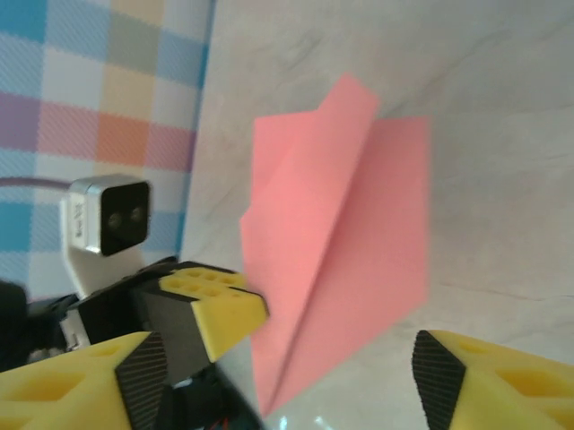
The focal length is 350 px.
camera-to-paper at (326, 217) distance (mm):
172
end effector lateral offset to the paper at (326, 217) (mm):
right by 19
